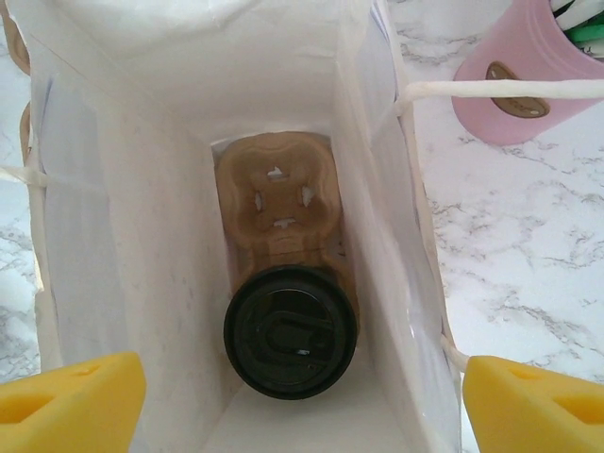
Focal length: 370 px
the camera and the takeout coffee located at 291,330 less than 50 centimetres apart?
yes
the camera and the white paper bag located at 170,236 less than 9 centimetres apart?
no
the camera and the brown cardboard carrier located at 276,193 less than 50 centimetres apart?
yes
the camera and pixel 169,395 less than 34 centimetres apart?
yes
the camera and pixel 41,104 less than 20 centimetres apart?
yes
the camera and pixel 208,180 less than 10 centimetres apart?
no
